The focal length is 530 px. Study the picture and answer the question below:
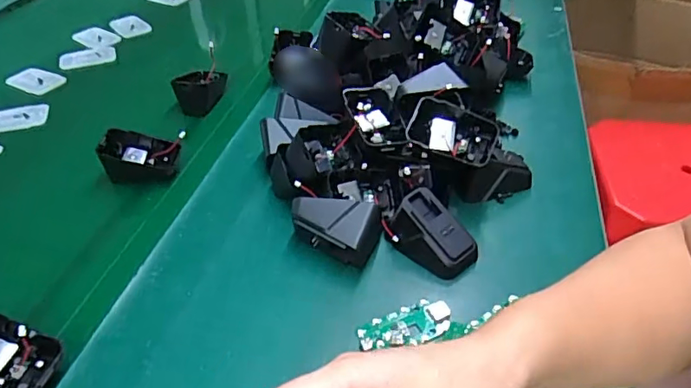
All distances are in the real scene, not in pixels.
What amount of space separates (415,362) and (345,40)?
0.344 meters

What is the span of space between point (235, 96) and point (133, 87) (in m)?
0.175

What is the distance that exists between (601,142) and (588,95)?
0.317ft

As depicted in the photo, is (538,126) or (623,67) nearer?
(538,126)

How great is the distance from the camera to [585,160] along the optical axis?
511 millimetres

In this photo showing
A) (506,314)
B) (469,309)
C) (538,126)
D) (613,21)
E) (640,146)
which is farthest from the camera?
(613,21)

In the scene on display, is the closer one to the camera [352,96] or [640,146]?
[352,96]

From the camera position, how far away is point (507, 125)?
54.9 centimetres

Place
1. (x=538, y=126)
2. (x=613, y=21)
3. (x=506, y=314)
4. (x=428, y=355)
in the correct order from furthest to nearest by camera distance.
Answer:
(x=613, y=21) > (x=538, y=126) > (x=506, y=314) > (x=428, y=355)

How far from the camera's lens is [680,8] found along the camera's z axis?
4.114 ft

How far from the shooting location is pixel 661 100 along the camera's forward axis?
1046mm

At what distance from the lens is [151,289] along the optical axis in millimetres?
392

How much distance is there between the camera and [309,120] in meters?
0.483

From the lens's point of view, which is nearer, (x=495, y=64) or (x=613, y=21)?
(x=495, y=64)

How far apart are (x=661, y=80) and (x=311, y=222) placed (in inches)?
36.60

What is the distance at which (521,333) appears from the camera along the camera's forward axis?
248 mm

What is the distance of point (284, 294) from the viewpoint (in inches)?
15.34

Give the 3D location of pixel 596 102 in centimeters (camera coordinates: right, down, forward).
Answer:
(49.6, -18.1, 104.9)

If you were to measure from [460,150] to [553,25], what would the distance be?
1.350ft

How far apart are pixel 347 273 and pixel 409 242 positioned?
0.174 ft

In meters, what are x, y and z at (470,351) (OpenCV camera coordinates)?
(0.055, 0.069, 0.233)

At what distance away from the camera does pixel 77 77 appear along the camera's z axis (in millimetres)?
672

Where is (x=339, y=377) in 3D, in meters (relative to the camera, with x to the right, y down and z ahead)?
(-0.002, 0.075, 0.218)
